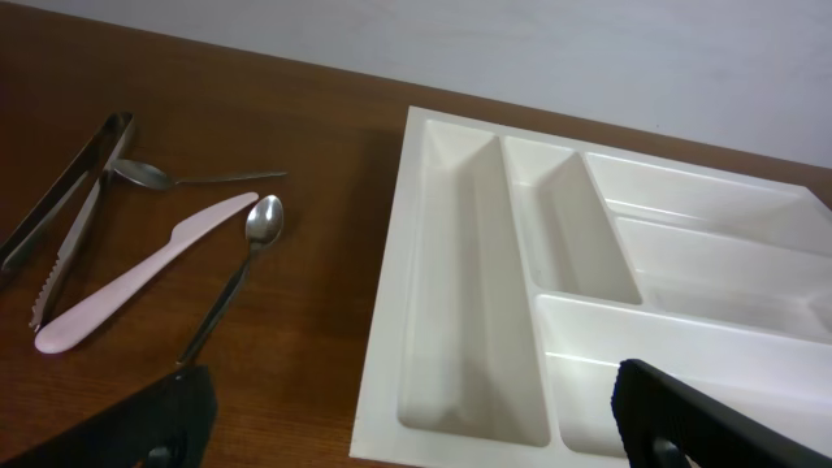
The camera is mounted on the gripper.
> If a tag for the gripper must sit beside it facing the thin metal handle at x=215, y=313, should it go on the gripper's right or left side?
left
> Imagine arms parked at each side of the frame. Which arm, left or right, would need to stretch more to reach the thin metal handle?
right
